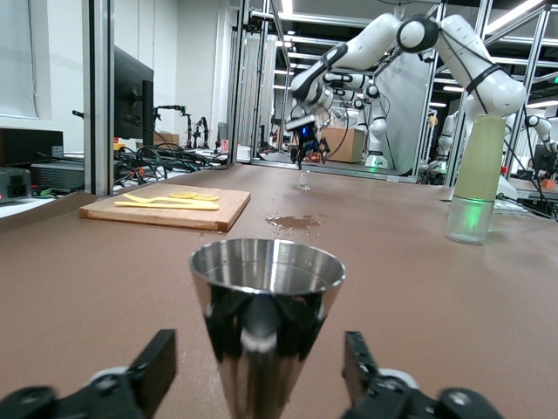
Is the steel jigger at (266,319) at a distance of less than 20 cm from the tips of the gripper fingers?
yes

